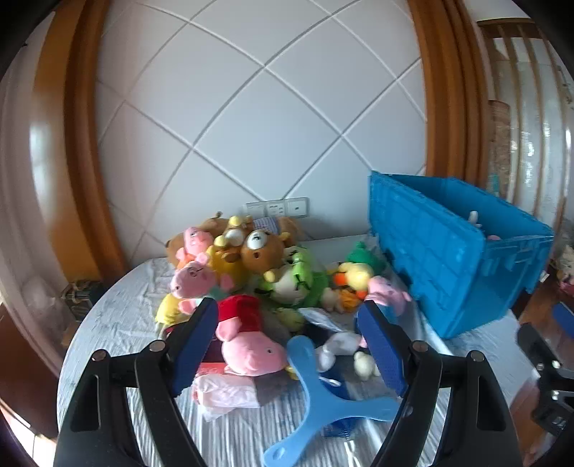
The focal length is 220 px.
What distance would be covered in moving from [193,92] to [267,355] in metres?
0.881

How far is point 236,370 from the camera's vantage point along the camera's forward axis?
0.327 meters

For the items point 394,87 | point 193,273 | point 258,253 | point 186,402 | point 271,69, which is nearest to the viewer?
point 186,402

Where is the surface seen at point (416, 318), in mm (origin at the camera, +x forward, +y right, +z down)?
(481, 337, 193)

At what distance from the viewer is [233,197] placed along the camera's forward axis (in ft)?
2.809

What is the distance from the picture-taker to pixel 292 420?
12.08 inches

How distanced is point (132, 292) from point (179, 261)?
0.246 metres

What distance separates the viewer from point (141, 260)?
0.896 metres

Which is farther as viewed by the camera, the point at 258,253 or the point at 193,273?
the point at 258,253

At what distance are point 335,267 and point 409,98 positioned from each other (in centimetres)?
86.9

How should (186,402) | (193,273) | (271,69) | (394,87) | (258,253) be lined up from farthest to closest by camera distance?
(394,87) > (271,69) > (258,253) > (193,273) > (186,402)

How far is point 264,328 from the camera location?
427 millimetres

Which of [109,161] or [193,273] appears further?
[109,161]

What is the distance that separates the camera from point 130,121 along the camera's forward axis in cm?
62.3

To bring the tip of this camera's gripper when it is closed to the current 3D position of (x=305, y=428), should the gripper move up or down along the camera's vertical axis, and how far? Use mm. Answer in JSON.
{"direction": "down", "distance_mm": 264}

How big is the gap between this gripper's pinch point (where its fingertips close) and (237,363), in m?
0.271

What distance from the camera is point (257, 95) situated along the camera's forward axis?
691 millimetres

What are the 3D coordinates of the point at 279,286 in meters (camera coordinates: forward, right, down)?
(0.538, -0.018, 0.104)

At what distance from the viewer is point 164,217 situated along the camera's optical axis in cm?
83.7

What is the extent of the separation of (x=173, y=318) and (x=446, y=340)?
70.7 centimetres

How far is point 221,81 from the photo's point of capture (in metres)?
0.642

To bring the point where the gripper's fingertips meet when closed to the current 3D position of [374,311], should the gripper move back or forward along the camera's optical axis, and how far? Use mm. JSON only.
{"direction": "back", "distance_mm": 26}

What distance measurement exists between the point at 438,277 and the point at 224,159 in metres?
0.790

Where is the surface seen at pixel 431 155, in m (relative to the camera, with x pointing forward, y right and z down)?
(0.795, 0.663, -0.406)

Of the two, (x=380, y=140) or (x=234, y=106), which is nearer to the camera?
(x=234, y=106)

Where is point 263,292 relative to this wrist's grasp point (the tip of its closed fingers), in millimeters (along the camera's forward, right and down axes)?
(422, -59, 88)

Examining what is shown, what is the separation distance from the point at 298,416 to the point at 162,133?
97.2 centimetres
